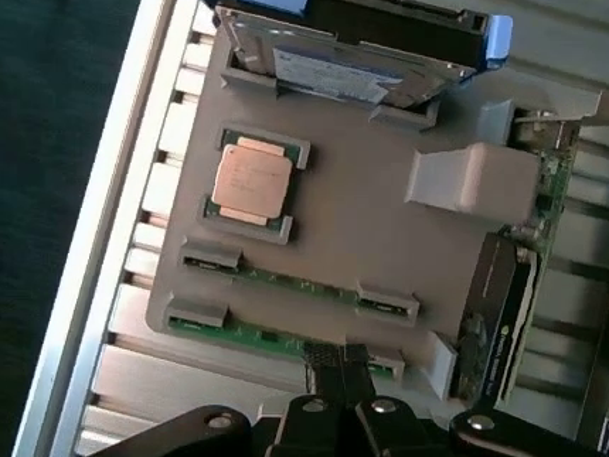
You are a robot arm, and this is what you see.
Input: Which one, the hard drive or the processor, is not the leftmost of the two?
Output: the hard drive
Input: Starting above the hard drive, does the gripper need to move left in the image to reach the processor?
Output: yes
Input: Does a band rising from the image's bottom edge touch the hard drive before it touches the processor?
Output: no
Input: If I tell someone to run a cable straight from the camera to one object, which needs more cable, the processor or the hard drive?
Output: the processor
Input: If both were the same real size, which would look bigger in the photo: the hard drive or the processor?
Output: the hard drive
